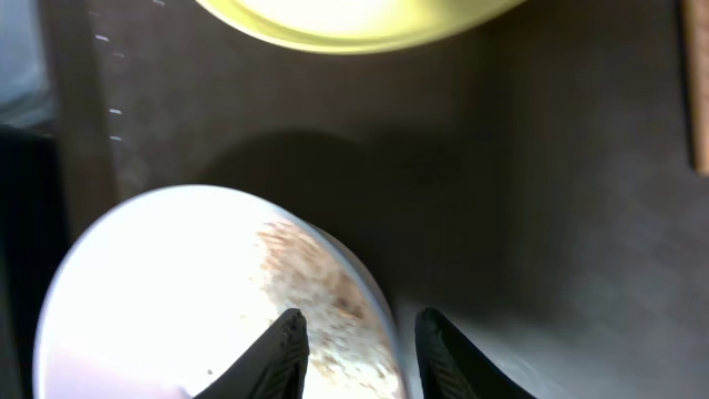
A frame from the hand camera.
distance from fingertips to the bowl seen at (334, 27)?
About 0.102 m.
